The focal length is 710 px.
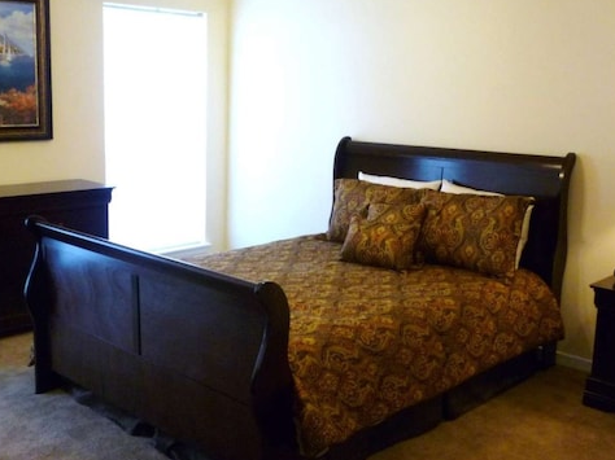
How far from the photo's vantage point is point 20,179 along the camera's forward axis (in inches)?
185

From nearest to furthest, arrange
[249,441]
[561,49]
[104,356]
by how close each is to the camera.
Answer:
1. [249,441]
2. [104,356]
3. [561,49]

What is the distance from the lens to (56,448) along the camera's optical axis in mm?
3000

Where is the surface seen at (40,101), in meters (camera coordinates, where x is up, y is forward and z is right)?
(0.85, 4.69, -1.76)

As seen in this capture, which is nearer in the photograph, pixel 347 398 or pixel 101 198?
pixel 347 398

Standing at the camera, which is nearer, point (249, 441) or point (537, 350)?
point (249, 441)

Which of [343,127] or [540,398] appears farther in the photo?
[343,127]

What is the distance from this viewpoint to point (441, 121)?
14.6 ft

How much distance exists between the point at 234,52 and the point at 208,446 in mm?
3718

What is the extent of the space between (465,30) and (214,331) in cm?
263

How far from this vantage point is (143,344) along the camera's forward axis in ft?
9.65

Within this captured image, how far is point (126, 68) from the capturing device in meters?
5.22

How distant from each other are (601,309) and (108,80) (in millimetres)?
3613

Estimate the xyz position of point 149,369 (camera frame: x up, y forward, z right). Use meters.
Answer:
(-0.57, 2.94, -0.65)

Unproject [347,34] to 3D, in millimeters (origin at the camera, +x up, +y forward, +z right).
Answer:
(1353, 4901, 273)

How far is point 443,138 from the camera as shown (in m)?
4.47

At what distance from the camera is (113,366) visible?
3136 mm

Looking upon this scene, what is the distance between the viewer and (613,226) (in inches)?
151

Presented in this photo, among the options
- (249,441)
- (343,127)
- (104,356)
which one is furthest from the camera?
(343,127)

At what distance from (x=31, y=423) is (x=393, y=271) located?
6.13 feet

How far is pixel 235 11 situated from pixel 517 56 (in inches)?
96.5

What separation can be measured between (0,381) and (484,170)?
287cm

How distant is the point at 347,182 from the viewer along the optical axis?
14.5ft
